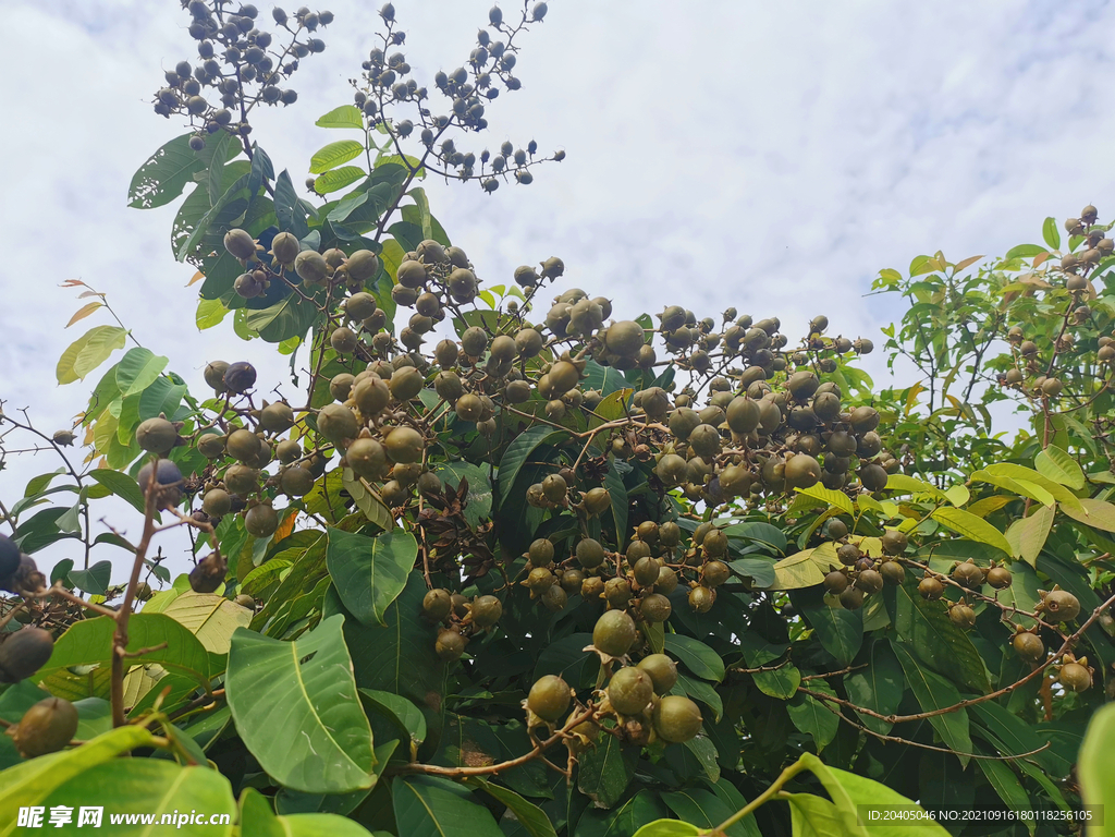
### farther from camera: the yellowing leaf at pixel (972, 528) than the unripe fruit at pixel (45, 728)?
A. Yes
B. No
A.

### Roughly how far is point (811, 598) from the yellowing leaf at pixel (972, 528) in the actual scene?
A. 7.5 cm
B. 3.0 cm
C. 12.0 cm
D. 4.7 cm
C.

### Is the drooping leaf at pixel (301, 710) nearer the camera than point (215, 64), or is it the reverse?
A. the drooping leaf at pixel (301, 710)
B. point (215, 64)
A.

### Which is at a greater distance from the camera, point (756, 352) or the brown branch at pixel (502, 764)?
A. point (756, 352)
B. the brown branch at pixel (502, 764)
A.

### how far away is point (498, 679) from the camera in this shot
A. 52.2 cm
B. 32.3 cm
A.

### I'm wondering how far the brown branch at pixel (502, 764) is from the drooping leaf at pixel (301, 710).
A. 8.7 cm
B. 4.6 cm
A.

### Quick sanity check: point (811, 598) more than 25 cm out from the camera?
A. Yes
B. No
A.

